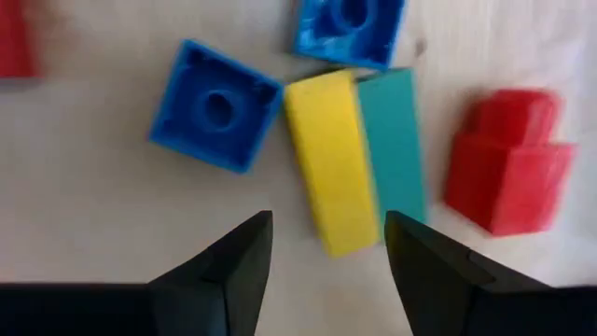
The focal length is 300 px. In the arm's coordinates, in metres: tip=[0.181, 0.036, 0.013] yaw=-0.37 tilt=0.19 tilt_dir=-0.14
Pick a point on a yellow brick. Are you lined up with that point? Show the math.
Yellow brick: at (333, 160)
Where the gripper would land: (321, 208)
Offset right in the image ≈ 0.004 m
Offset up in the image ≈ 0.020 m
Image right, in the arm's axes = (cos(yaw), sin(yaw)) = (cos(-0.37), sin(-0.37)) = (0.932, -0.362)
Image up, in the arm's axes = (-sin(yaw), cos(yaw)) = (0.362, 0.932)
Move = offset right * image right + offset up * image up = 0.004 * (0.932, -0.362) + 0.020 * (0.362, 0.932) = (0.011, 0.017) m
Target = tip + move = (0.181, 0.036) + (0.011, 0.017) = (0.192, 0.053) m
Length of the move = sqrt(0.011^2 + 0.017^2) = 0.02025 m
Lined up (within 0.02 m)? 0.02025 >= 0.02, so no
